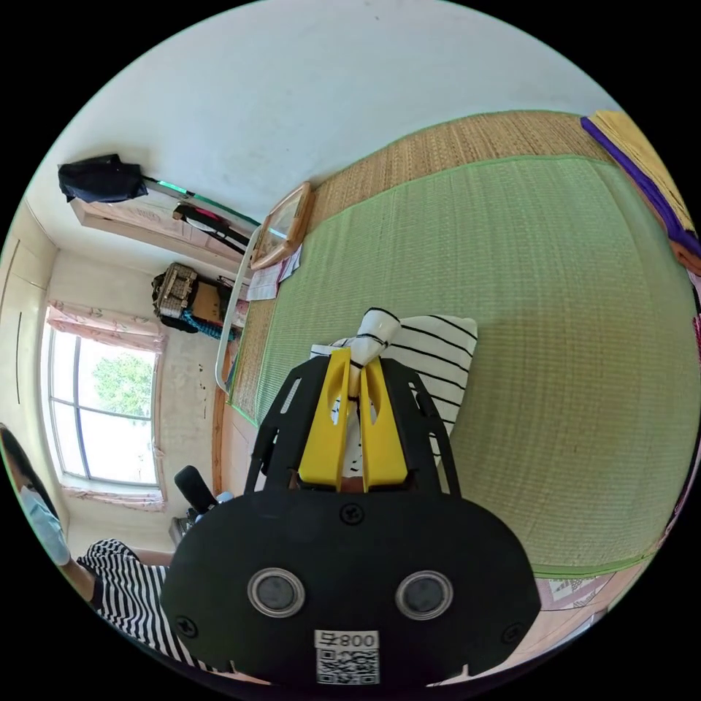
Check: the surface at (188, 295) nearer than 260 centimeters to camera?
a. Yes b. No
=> a
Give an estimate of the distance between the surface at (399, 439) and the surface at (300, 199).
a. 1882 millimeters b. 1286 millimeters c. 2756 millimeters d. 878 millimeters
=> d
